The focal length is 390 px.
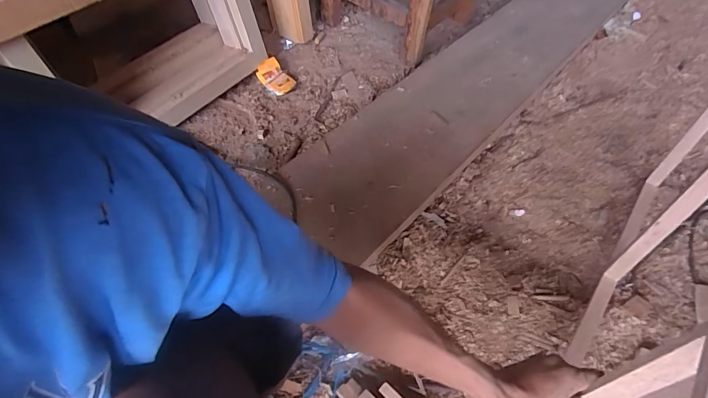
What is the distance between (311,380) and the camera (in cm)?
59.9

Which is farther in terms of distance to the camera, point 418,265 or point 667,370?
point 418,265

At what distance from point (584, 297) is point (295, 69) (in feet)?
2.824

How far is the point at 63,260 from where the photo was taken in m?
0.164

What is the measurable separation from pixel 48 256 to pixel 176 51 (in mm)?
983

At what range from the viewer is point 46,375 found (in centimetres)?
22.7

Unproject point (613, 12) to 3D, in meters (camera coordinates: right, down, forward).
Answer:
(0.822, -0.590, 1.237)

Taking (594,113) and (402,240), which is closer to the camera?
(402,240)

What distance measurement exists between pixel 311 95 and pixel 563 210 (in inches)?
25.70

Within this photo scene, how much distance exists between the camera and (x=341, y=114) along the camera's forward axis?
972 millimetres

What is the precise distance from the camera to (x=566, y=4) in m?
1.257

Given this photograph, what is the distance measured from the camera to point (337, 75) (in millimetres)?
1054

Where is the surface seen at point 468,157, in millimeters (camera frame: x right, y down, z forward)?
(252, -90, 860)

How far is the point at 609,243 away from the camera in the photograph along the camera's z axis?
2.551ft

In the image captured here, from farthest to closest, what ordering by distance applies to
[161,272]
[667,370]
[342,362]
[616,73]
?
[616,73]
[342,362]
[667,370]
[161,272]

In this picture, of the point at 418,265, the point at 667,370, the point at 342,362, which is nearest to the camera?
the point at 667,370

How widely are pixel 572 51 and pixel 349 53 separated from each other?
0.640 metres

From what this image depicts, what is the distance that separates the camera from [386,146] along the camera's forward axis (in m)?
0.848

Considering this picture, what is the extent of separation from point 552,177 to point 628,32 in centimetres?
67.6

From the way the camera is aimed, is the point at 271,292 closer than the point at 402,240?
Yes

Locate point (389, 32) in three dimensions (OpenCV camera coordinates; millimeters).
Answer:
(107, -500, 1174)

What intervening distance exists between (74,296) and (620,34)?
1473 mm

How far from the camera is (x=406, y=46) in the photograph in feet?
3.507
